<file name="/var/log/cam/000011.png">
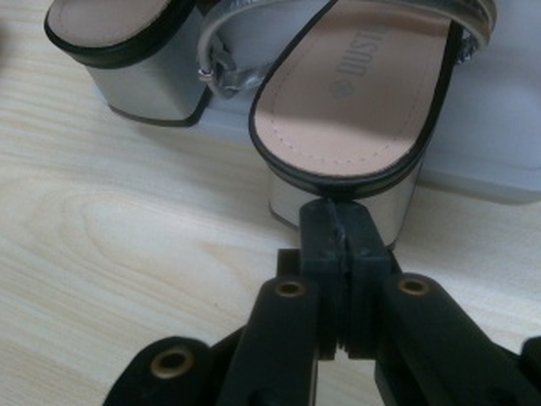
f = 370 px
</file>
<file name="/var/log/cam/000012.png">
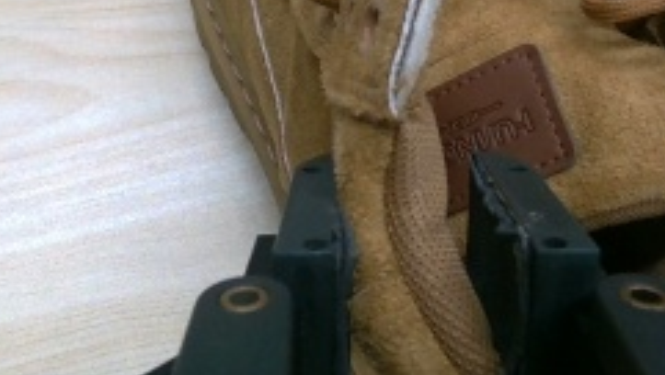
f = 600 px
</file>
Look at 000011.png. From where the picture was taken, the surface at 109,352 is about 16.6 cm away.
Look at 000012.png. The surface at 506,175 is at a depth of 9.6 cm.
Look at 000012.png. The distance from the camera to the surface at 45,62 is 22.0 cm.
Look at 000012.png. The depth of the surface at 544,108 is 12.6 cm.
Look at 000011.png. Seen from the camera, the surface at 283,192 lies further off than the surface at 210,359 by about 4.1 cm.
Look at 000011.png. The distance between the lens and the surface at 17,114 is 22.5 cm.
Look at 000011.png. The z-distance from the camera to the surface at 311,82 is 10.1 cm.
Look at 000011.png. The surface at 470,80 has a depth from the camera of 15.4 cm.
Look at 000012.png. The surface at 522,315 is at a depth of 7.8 cm.
